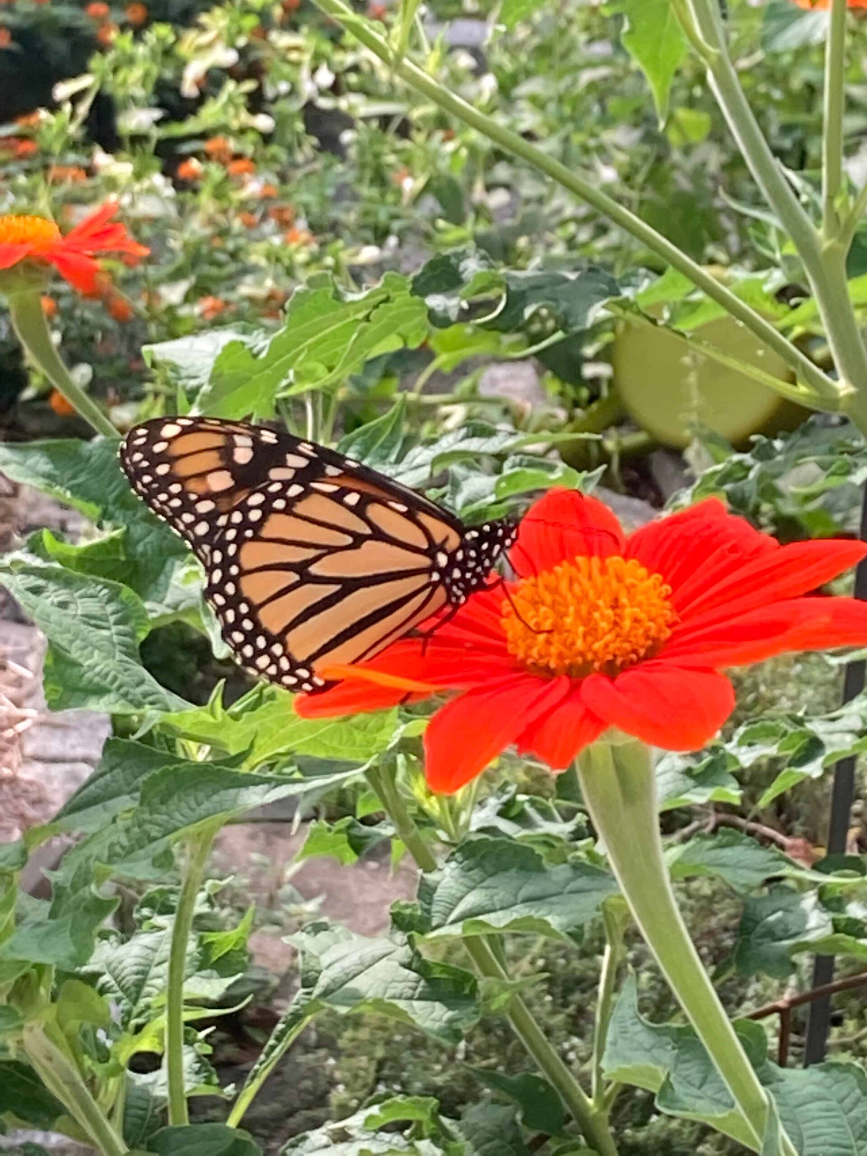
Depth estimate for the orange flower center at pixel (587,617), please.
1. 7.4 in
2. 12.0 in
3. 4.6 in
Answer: 2.
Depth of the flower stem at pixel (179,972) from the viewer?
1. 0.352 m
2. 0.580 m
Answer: 1.
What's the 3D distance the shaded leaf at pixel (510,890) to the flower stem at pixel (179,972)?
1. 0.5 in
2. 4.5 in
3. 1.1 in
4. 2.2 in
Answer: 4.
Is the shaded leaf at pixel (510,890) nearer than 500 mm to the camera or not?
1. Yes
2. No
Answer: 1.
